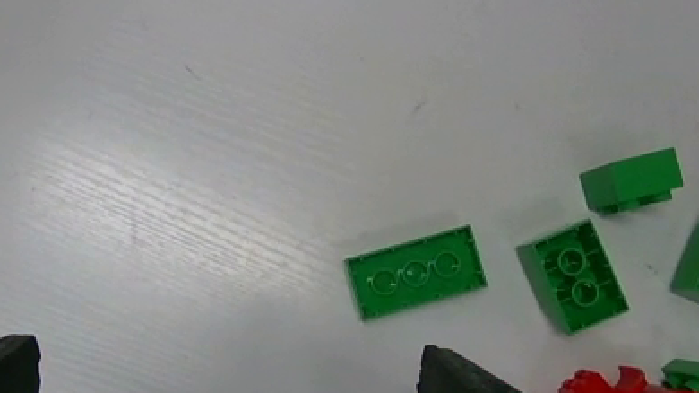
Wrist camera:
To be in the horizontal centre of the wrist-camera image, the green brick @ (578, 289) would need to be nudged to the left.
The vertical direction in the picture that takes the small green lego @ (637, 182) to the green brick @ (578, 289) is down.
